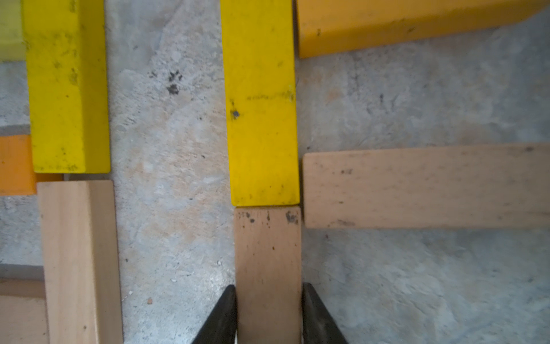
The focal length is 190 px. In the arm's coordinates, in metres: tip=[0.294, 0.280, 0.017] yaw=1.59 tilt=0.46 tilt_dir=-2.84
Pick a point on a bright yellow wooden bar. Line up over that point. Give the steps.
Bright yellow wooden bar: pixel (256, 23)
Going straight down, the gripper lands at: (267, 292)
Gap right in the picture: about -0.004 m
Gap up in the picture: about 0.112 m
Picture right, in the arm's axes = (cos(yaw), sin(yaw)) = (cos(1.59), sin(1.59)) = (-0.019, 1.000)
Picture up, in the arm's axes = (-sin(yaw), cos(yaw)) = (-1.000, -0.019)
Move = gap right * picture right + gap up * picture up = -0.004 * (-0.019, 1.000) + 0.112 * (-1.000, -0.019) = (-0.112, -0.006) m
Goal = tip + move = (0.294, 0.280) + (-0.112, -0.006) = (0.182, 0.274) m
Distance to move = sqrt((-0.112)^2 + (-0.006)^2) = 0.112 m
Lined up before the move (within 0.02 m)? 0.112 >= 0.02, so no
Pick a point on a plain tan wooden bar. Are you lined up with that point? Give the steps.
Plain tan wooden bar: pixel (474, 187)
Going straight down, the gripper lands at: (267, 292)
Gap right in the picture: about 0.080 m
Gap up in the picture: about 0.050 m
Picture right, in the arm's axes = (cos(yaw), sin(yaw)) = (cos(1.59), sin(1.59)) = (-0.019, 1.000)
Picture up, in the arm's axes = (-sin(yaw), cos(yaw)) = (-1.000, -0.019)
Move = gap right * picture right + gap up * picture up = 0.080 * (-0.019, 1.000) + 0.050 * (-1.000, -0.019) = (-0.052, 0.079) m
Goal = tip + move = (0.294, 0.280) + (-0.052, 0.079) = (0.242, 0.359) m
Distance to move = sqrt((-0.052)^2 + 0.079^2) = 0.095 m
Lined up (within 0.02 m)? 0.095 >= 0.02, so no
